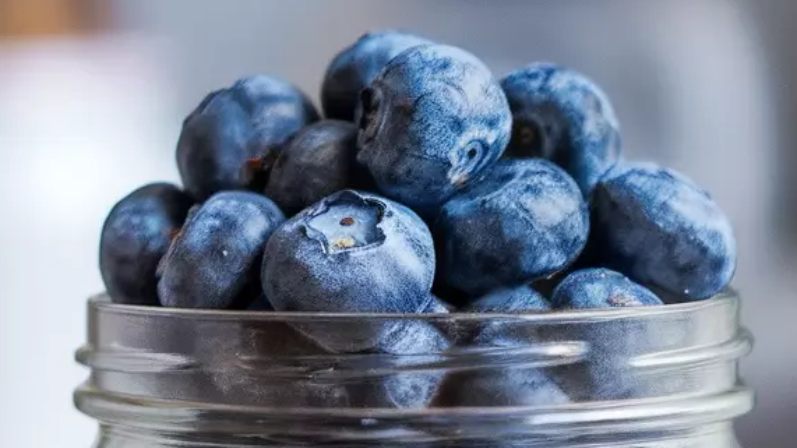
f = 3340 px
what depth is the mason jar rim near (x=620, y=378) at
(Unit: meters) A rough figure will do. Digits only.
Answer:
0.35
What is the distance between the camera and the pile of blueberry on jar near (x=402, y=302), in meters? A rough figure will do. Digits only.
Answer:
0.34
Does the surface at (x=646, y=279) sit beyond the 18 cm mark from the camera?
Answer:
yes
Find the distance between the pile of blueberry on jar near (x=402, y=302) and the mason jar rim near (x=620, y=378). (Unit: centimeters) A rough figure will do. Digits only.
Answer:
3
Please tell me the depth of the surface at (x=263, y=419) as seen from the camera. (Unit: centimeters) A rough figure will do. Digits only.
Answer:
35
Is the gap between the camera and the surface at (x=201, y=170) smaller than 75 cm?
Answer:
yes
